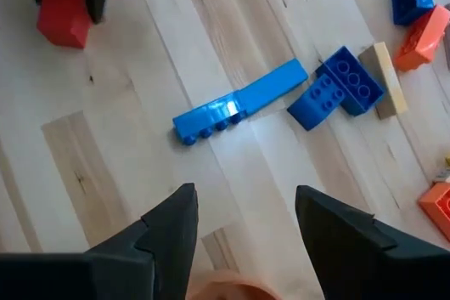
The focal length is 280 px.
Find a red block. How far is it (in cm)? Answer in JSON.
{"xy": [64, 23], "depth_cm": 23.6}
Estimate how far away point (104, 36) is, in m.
0.265
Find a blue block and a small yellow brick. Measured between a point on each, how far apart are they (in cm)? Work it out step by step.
Blue block: pixel (342, 67), depth ≈ 27.9 cm
Small yellow brick: pixel (374, 58), depth ≈ 28.1 cm
Gap in the image plane ≈ 3.6 cm
Depth gap = 28.1 - 27.9 = 0.2 cm
Straight-line distance = √(gap in the image plane² + depth gap²) = √(3.6² + 0.2²) = 3.6 cm
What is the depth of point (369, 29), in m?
0.309
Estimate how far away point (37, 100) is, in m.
0.249
